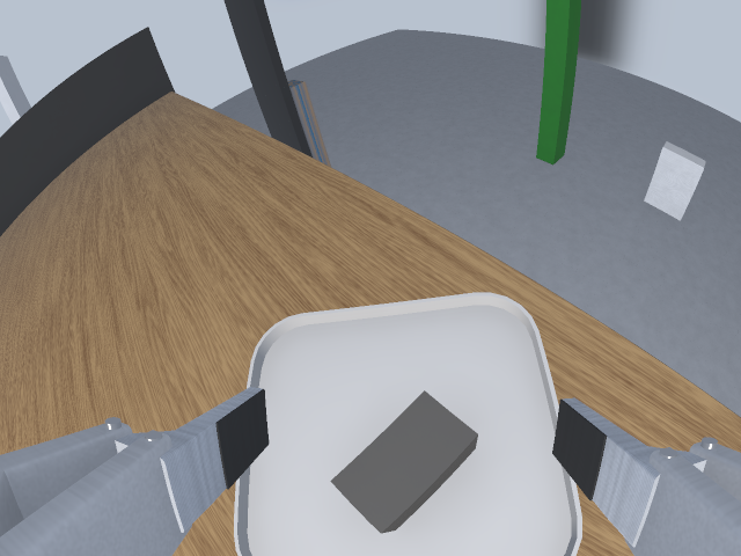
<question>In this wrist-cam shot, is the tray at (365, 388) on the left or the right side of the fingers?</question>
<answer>left</answer>
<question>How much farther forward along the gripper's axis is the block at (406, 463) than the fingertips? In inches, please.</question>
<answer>I'd say 1.1 in.</answer>
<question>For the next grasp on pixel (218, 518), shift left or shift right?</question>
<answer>From what I can see, left.</answer>
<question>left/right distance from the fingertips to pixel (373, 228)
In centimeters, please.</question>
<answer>Around 3.5 cm to the left.</answer>
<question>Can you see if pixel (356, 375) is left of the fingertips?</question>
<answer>Yes.</answer>
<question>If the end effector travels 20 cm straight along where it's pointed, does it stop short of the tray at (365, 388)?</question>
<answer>No.</answer>
